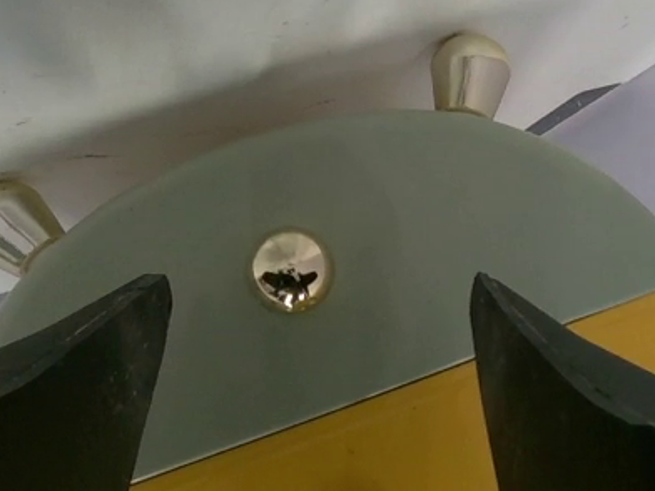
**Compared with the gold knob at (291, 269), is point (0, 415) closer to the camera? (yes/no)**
Yes.

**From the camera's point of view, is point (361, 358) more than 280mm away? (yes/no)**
No.

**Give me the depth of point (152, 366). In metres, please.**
Around 0.139m.

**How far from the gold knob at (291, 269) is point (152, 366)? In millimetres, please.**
Around 44mm.

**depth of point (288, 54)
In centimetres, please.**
Around 18.2cm.

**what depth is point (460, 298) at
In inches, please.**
Around 6.7in.

